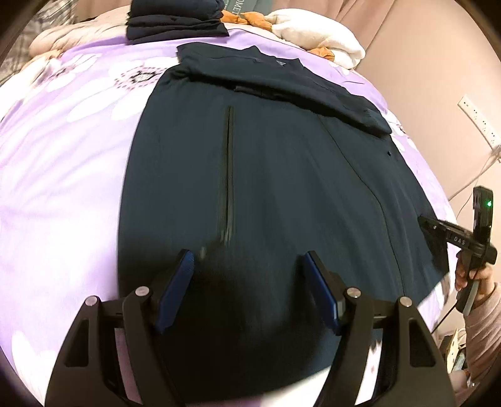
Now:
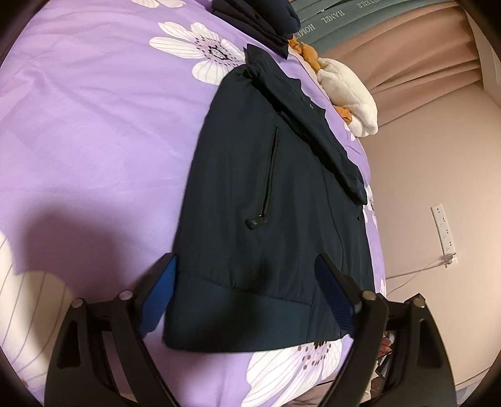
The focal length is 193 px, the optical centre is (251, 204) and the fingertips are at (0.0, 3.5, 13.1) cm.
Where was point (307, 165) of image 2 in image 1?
[293, 126]
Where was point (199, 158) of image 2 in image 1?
[128, 205]
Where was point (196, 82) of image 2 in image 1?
[117, 124]
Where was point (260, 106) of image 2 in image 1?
[203, 97]
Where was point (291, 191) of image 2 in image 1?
[266, 171]
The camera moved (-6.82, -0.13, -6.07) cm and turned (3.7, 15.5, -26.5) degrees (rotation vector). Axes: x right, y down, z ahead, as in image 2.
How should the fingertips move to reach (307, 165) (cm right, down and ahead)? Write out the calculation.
Same point in image 1: (293, 126)
Lens distortion: small
With the camera's turn undone = (293, 126) rotated by (-3.7, -15.5, 26.5) degrees = (267, 156)
Shift in x = 267 - 307 = -40 px
Pixels from centre = 267 - 251 = 16 px
Depth = (focal length * move right - pixels from centre * move ahead) / shift = (193 * (-6.82) - 16 * (-6.07)) / (-40) = (-1316.26 - (-97.12)) / (-40) = -1219.14 / (-40) = 30.5 cm
Right of the camera ~ 9.2 cm
Down from the camera ~ -6.5 cm
Offset = (right, down, depth) - fingertips = (9.2, -6.5, 30.5) - (0.0, 3.5, 13.1) = (9.2, -10.0, 17.4) cm
Between the fingers? no
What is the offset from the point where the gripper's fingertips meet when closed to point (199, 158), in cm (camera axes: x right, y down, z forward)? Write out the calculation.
Same point in image 1: (128, 205)
Lens distortion: too large to triangulate
Depth by eye ~ 14.4 cm
Right of the camera ~ -4.0 cm
Down from the camera ~ -3.6 cm
Offset = (right, down, depth) - fingertips = (-4.0, -3.6, 14.4) - (0.0, 3.5, 13.1) = (-4.0, -7.1, 1.3) cm
Between the fingers? no
